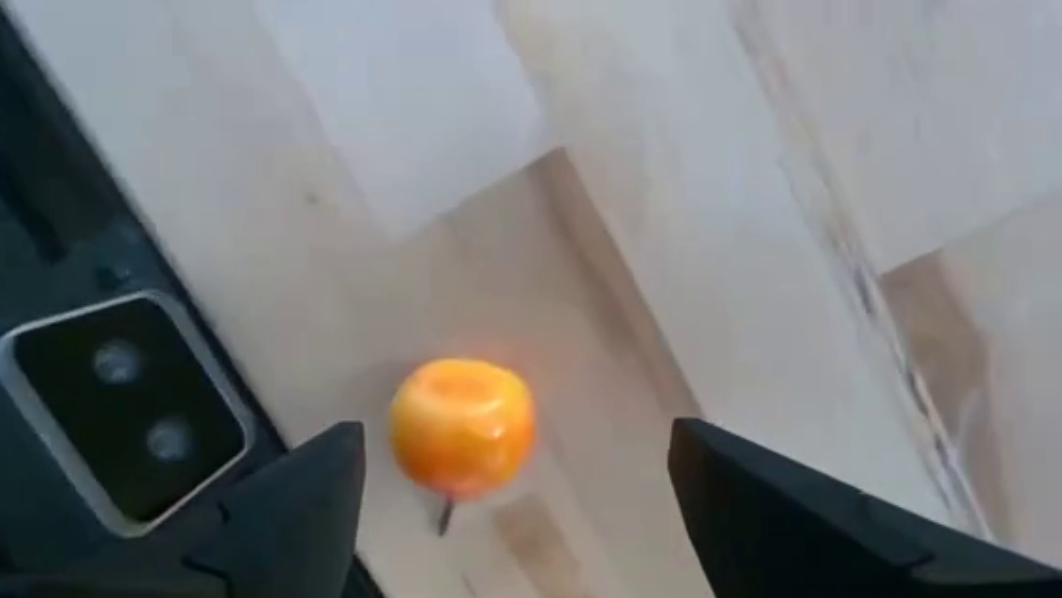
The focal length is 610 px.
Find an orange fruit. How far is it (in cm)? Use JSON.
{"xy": [463, 425], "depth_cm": 11.8}
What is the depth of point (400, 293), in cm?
14.0
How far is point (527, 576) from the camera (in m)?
0.153
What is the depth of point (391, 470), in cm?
15.1
